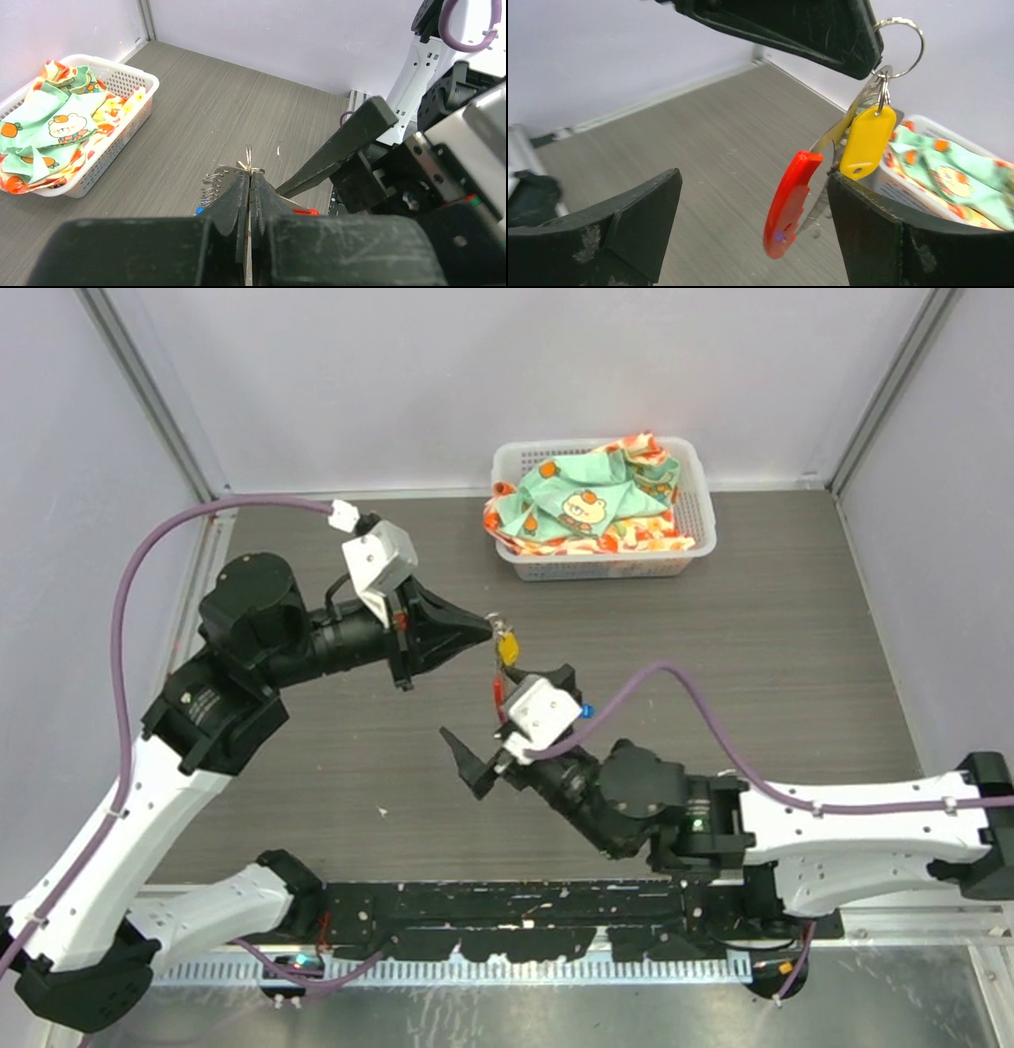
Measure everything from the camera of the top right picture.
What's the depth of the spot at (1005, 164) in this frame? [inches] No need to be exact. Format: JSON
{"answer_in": 22}
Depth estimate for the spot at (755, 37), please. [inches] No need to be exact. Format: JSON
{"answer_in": 4}
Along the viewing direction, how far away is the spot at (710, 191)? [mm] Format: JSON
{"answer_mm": 514}
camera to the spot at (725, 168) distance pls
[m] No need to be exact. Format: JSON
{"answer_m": 0.56}
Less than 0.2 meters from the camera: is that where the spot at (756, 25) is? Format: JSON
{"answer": true}
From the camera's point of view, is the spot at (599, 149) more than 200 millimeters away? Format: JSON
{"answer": true}
